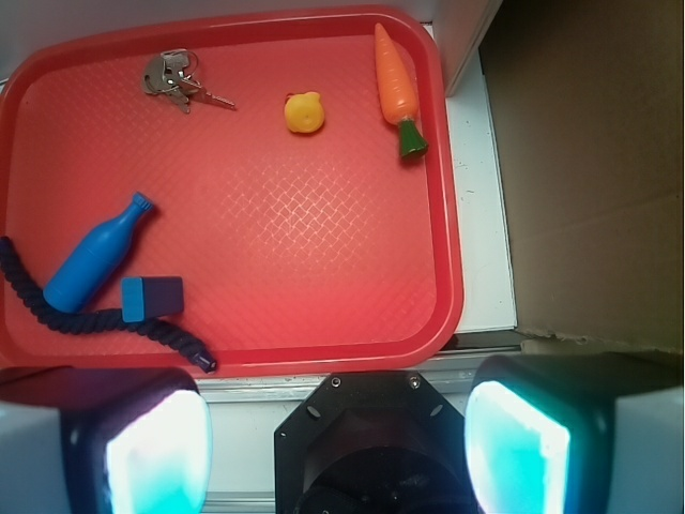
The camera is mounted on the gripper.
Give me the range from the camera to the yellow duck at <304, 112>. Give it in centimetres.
28.6
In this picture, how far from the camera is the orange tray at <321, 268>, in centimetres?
28.9
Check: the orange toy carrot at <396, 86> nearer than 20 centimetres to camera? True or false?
False
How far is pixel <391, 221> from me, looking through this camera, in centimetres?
29.1
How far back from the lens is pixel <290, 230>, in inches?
11.5
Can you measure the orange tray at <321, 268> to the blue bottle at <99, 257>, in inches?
7.0
